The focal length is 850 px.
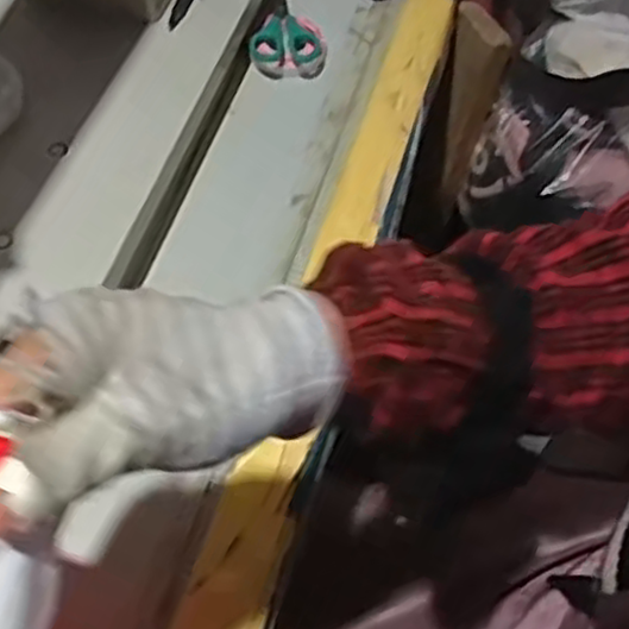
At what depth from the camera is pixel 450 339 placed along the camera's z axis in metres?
0.31

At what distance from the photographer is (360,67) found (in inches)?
27.21

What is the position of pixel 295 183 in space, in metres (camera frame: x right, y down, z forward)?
(-0.013, -0.095, 0.613)

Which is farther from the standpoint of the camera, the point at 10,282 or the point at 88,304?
the point at 10,282

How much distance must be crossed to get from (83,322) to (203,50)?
402mm

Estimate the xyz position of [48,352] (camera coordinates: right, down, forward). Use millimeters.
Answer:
(-81, 11, 267)

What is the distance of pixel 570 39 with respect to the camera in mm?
786

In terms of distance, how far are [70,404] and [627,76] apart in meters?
0.58

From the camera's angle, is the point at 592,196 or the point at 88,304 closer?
the point at 88,304

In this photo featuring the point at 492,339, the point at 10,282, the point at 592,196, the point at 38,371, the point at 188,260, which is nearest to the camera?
the point at 38,371

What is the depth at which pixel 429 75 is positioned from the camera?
2.227ft

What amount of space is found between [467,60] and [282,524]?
478 mm

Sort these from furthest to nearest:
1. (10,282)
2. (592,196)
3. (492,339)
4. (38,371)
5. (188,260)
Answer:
(592,196), (188,260), (10,282), (492,339), (38,371)

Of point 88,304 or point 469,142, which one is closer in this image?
point 88,304

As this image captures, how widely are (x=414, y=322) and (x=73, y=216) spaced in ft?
0.94

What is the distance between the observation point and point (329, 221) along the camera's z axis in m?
0.61

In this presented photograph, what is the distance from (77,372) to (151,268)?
0.33 m

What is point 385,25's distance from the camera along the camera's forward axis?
27.75 inches

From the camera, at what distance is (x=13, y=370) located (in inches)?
10.44

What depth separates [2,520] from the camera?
0.815 ft

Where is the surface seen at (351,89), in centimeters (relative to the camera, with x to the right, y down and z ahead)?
(3.0, -18.2, 67.6)

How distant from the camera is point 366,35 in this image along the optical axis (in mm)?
705

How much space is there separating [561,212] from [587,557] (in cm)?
35.2
